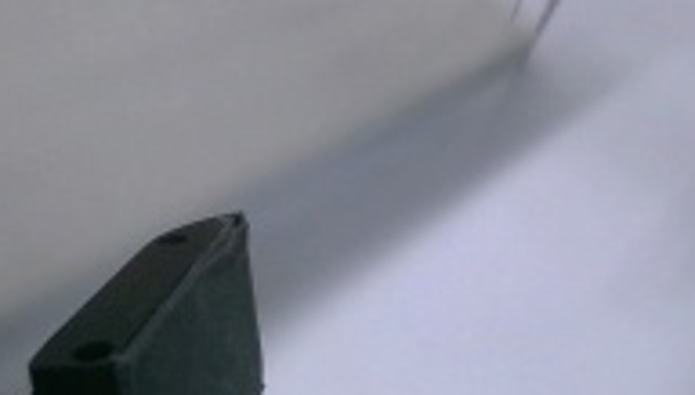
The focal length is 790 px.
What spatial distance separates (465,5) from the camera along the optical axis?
0.422m

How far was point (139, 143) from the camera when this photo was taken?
29.3cm

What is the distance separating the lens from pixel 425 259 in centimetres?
31.6

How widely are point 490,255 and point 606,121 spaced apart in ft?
0.455

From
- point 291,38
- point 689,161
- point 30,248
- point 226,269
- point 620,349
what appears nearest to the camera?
point 226,269

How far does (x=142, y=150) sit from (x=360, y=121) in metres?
0.092

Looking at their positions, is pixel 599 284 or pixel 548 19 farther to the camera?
pixel 548 19

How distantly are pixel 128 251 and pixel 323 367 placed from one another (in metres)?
0.074

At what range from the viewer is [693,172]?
0.415 metres

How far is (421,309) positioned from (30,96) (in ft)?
0.515

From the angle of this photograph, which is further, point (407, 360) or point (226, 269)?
point (407, 360)

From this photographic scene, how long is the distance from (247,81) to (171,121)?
0.134 feet

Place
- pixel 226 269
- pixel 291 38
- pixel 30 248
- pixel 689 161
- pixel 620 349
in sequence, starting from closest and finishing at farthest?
pixel 226 269, pixel 30 248, pixel 620 349, pixel 291 38, pixel 689 161

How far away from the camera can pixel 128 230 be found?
10.56 inches

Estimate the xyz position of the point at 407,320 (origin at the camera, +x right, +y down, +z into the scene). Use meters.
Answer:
(0.023, 0.047, 0.293)

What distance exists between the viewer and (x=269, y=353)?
0.268 m

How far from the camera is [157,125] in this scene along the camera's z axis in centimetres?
30.2

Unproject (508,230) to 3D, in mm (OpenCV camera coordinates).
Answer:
(72, 14, 342)

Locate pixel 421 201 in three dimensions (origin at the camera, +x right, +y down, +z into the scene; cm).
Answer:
(3.3, 0.2, 33.7)

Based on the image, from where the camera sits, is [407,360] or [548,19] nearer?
[407,360]

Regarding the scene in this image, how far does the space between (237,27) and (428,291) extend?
0.460ft

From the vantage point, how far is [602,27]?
48.6 centimetres

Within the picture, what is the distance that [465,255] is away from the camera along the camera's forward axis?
324mm
